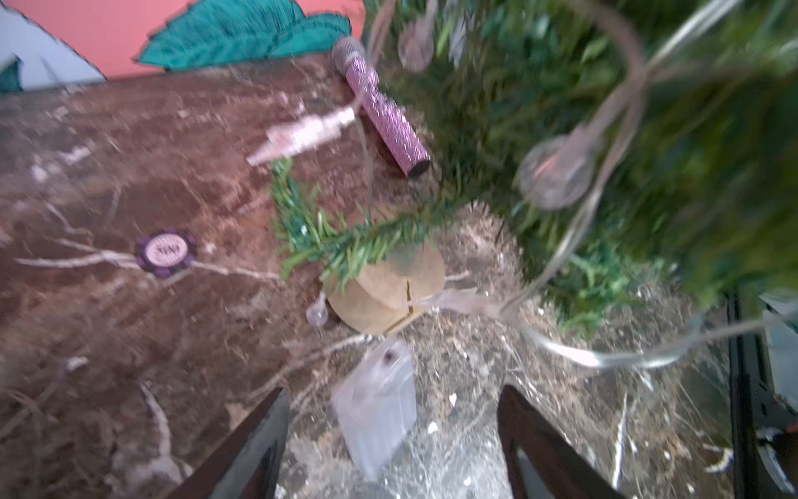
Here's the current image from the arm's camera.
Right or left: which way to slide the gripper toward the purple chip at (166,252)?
Left
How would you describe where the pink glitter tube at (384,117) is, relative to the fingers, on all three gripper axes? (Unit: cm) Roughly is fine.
Left 1 cm, up 6 cm, forward 33 cm
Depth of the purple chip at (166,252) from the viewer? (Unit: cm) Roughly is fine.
About 22 cm
